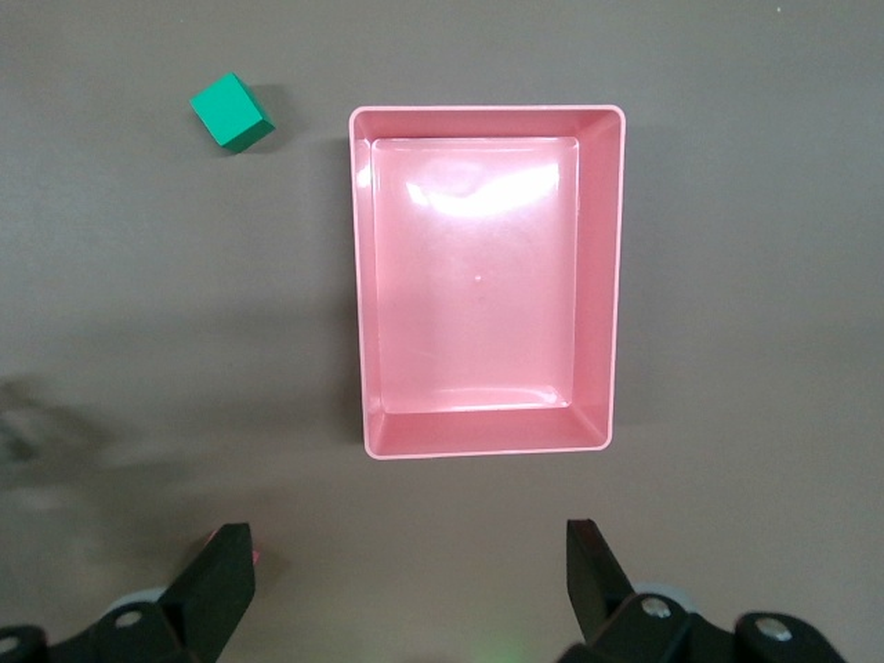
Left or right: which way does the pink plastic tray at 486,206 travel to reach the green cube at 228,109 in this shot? left
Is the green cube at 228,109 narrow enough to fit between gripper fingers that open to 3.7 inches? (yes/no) yes
